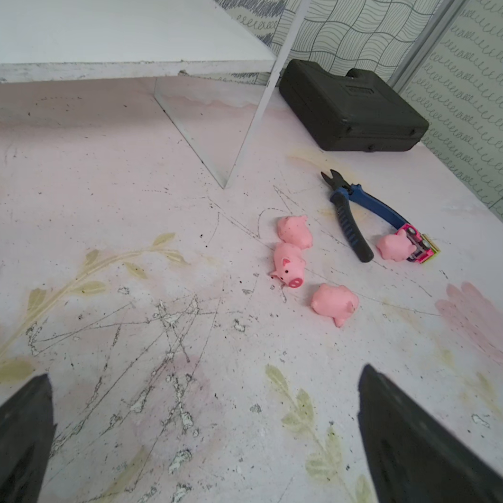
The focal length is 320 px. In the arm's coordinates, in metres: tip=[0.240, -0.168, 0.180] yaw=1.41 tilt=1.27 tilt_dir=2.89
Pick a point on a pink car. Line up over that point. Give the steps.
Pink car: pixel (420, 247)
Where the gripper would land: (137, 484)
Offset right in the image ≈ 0.331 m
Offset up in the image ≈ 0.234 m
Image right, in the arm's axes = (cos(yaw), sin(yaw)) = (cos(1.41), sin(1.41)) = (0.160, 0.987)
Image up, in the arm's axes = (-sin(yaw), cos(yaw)) = (-0.987, 0.160)
Move = offset right × image right + offset up × image up = 0.331 × (0.160, 0.987) + 0.234 × (-0.987, 0.160) = (-0.178, 0.364) m
Goal = tip + move = (0.240, -0.168) + (-0.178, 0.364) = (0.062, 0.196) m
Length of the move = √((-0.178)² + 0.364²) = 0.405 m
Lined up before the move (within 0.02 m)? 0.405 ≥ 0.02, so no
